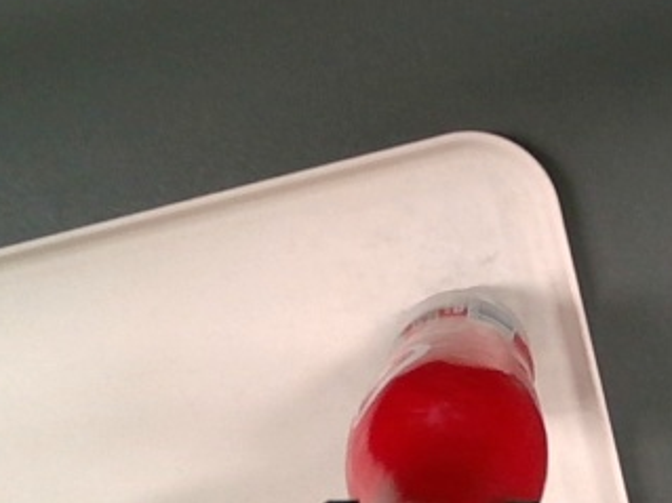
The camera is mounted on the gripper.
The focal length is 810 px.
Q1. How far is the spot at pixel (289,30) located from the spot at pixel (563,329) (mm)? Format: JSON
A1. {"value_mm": 156}

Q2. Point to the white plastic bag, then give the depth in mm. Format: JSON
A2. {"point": null, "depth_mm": null}

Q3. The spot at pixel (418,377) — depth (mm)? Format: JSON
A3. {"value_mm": 192}

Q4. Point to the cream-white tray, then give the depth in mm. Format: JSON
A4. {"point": [64, 419], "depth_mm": 351}

